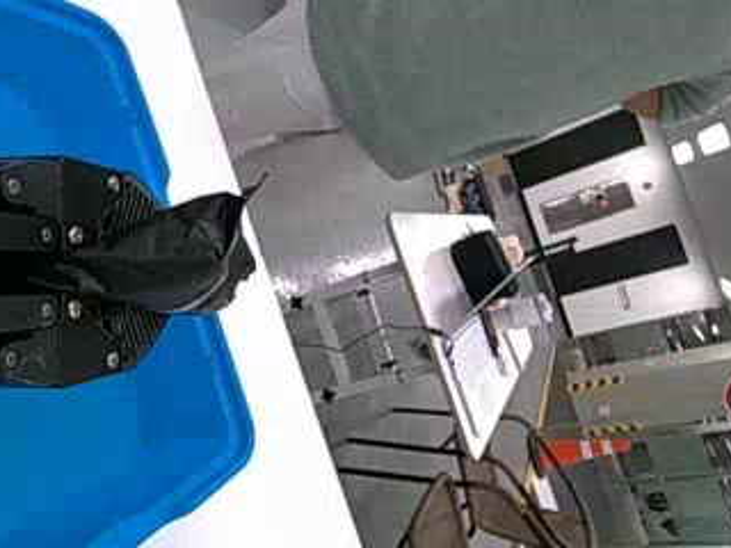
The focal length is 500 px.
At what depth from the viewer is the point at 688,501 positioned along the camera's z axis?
7.251 meters

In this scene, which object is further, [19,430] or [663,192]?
[663,192]

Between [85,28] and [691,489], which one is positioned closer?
[85,28]

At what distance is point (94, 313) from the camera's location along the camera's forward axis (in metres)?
0.134

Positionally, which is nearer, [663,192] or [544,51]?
[544,51]

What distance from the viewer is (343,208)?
2.674m

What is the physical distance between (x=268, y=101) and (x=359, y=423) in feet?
5.410

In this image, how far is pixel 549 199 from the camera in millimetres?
9160

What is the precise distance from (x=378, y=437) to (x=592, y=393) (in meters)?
5.515

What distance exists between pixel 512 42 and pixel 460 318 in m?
0.841

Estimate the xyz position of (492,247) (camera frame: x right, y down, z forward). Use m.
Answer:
(0.357, -0.075, 1.434)

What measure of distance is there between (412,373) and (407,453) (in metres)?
1.322

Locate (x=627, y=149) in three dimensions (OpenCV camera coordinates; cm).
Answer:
(433.6, -207.9, 851.4)

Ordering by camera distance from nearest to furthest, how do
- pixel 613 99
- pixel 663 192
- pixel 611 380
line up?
pixel 613 99
pixel 611 380
pixel 663 192

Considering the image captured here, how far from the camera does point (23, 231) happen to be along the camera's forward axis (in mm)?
114

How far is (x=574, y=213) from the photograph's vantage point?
897.2cm

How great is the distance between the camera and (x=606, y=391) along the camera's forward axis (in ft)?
22.001

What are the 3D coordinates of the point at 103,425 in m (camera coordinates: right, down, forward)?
(-0.171, 0.099, 0.310)

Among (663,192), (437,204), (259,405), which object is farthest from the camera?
(663,192)

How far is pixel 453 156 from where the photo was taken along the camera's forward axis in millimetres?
816

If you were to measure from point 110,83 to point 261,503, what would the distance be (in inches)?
14.16

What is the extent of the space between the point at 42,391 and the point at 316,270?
1.930m

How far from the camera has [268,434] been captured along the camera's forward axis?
46.3cm
